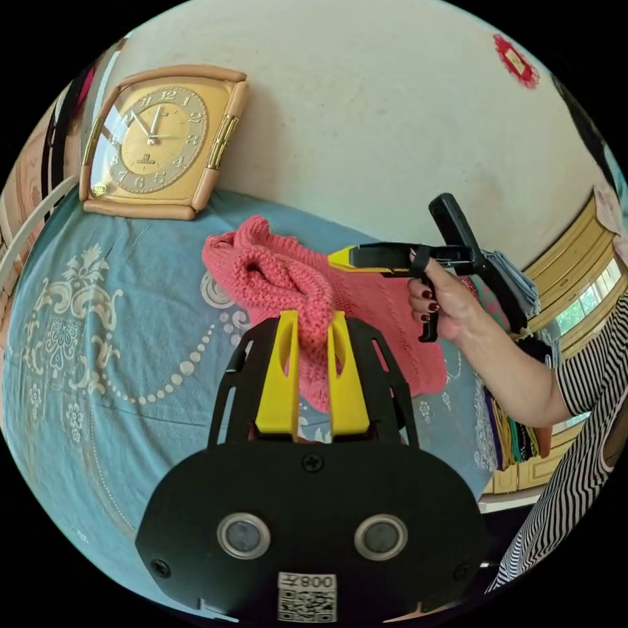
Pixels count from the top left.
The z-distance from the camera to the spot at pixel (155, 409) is 0.185 m.
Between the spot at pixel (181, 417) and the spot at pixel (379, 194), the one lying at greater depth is the spot at pixel (379, 194).
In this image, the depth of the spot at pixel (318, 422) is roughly 0.284 m.
